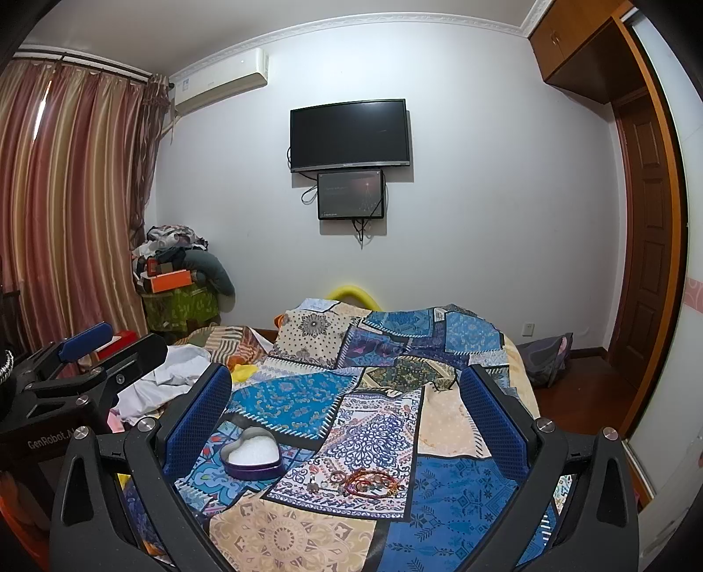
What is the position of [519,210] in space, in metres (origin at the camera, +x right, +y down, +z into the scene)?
(1.101, -0.505, 1.382)

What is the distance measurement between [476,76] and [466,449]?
199.8 centimetres

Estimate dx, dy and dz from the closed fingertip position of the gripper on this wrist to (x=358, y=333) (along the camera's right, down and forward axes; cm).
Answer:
(5.2, 10.4, 76.4)

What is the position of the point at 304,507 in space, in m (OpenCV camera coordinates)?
(-0.044, 0.250, 0.239)

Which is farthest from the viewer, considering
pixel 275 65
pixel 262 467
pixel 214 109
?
pixel 214 109

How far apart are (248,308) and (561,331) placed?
234.8cm

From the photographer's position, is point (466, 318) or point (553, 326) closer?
point (466, 318)

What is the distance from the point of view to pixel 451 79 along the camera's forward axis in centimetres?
125.7

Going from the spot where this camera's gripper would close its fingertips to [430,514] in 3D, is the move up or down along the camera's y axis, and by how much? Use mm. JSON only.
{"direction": "down", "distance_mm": 207}

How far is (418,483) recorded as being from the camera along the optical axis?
27.7cm

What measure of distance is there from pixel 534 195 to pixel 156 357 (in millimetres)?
1901

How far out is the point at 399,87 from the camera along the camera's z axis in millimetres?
1350

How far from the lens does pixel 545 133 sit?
46.89 inches

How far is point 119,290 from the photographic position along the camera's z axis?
144.6 cm

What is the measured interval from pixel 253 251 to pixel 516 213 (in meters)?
1.77

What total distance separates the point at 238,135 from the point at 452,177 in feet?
4.92

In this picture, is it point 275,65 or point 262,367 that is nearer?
point 262,367

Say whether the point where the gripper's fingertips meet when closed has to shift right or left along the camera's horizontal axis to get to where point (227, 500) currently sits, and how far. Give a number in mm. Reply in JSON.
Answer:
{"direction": "left", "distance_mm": 161}

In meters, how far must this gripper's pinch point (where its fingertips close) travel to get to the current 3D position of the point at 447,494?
0.27

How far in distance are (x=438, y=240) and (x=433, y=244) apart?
0.04 metres

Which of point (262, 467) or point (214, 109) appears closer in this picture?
point (262, 467)

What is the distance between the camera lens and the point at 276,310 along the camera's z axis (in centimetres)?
189.7

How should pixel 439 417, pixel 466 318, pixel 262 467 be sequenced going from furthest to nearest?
pixel 466 318 > pixel 439 417 > pixel 262 467

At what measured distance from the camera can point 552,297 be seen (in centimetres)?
145.4

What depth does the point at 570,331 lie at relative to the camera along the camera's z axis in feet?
4.82

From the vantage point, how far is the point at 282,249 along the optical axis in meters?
1.78

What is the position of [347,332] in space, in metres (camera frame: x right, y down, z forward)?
(0.017, 0.137, 0.887)
